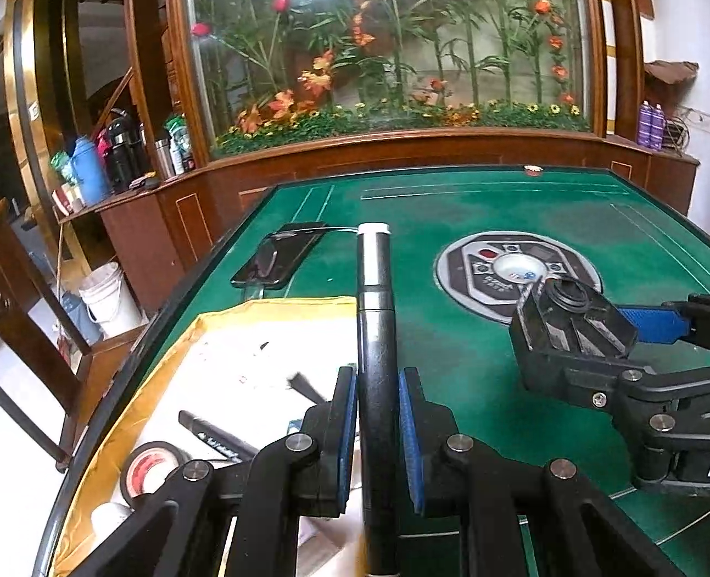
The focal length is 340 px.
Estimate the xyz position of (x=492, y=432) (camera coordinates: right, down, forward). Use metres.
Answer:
(0.089, 0.095, 0.195)

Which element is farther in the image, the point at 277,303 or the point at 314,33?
the point at 314,33

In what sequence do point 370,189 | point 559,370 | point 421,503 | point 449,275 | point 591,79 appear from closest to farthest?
point 421,503 < point 559,370 < point 449,275 < point 370,189 < point 591,79

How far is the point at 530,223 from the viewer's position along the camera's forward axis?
1.408 feet

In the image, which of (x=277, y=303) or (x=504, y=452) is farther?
(x=277, y=303)

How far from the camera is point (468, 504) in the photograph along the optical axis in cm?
5.9

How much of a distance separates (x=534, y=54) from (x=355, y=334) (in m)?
1.490

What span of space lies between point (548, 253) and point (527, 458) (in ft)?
0.882

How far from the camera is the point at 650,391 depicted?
7.3cm

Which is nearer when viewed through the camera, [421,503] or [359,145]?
[421,503]

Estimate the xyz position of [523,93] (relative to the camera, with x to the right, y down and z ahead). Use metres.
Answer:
(0.706, -0.842, 1.136)

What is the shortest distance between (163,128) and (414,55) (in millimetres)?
1158

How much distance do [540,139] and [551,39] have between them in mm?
495

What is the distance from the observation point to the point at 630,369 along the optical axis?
0.087 metres

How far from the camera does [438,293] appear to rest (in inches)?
12.91

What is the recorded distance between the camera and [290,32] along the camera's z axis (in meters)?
1.050

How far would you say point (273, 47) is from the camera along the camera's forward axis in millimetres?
1091

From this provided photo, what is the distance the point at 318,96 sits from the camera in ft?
3.931

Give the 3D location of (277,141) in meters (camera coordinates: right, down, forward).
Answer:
(-0.328, -0.609, 1.286)

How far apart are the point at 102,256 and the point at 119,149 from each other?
2.342 ft

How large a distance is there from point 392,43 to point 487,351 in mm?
1303

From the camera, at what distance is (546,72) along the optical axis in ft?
3.477

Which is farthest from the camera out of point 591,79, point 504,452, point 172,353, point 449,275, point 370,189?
point 591,79
